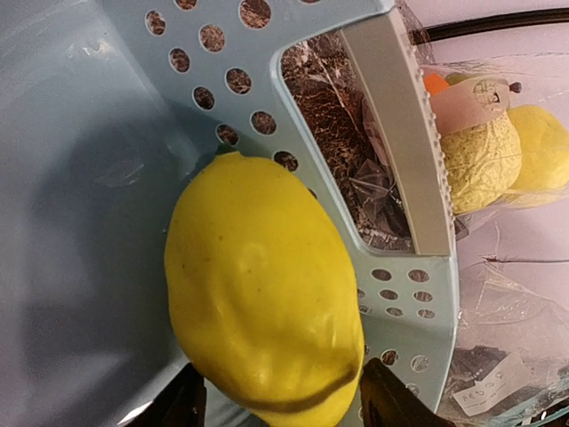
sideways offset the basket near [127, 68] vs gripper
Tell me briefly.
0.055 metres to the left, roughly.
Which way, up or down in its own camera frame, should the end effector shift to point directly at the basket? Tell me briefly.
Head up to aim at the basket.
Question for the scene: gripper goes 0.07 metres ahead in its facing direction — is the basket still beyond it?
No
